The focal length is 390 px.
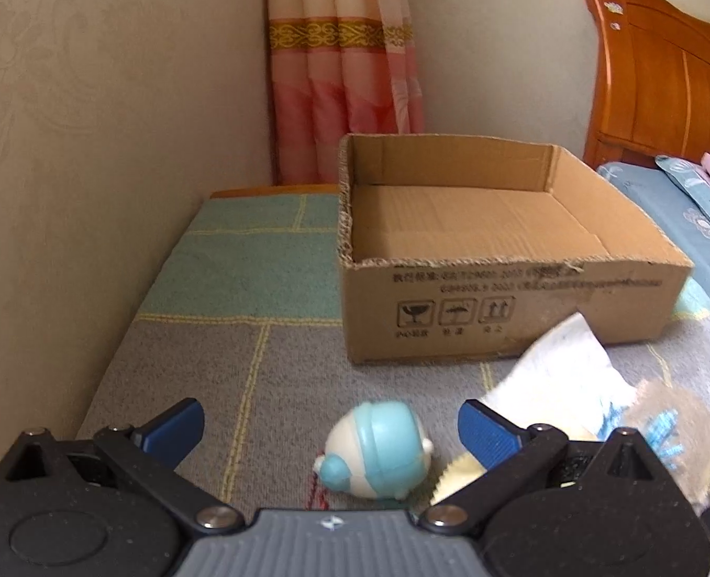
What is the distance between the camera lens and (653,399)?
0.618 feet

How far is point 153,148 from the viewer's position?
0.319 metres

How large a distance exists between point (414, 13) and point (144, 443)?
1214mm

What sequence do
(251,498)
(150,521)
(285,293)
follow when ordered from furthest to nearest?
(285,293)
(251,498)
(150,521)

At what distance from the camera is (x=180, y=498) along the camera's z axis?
0.061m

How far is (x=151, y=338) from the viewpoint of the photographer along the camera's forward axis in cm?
25.8

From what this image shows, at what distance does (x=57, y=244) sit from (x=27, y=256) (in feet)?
0.096

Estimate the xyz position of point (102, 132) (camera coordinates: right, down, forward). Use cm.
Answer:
(-19.2, -12.4, 23.8)

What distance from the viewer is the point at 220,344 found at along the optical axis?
0.254 m

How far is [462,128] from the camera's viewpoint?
113.3cm

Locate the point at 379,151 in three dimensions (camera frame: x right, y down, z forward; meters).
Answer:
(0.027, -0.145, 0.394)

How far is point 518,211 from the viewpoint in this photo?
376 millimetres

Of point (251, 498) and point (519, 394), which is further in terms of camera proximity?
point (519, 394)

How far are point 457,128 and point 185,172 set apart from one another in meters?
0.975

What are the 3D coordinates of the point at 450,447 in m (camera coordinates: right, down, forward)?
(0.053, 0.085, 0.195)

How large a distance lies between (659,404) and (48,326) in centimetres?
39.1

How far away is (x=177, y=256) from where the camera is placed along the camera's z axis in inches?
13.39

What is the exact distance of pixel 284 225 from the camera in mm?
376

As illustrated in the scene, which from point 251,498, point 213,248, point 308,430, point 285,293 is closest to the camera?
point 251,498

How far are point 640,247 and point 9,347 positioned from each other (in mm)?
453

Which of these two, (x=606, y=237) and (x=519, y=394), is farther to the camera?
(x=606, y=237)

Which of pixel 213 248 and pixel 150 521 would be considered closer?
pixel 150 521

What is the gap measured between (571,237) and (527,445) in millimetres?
311
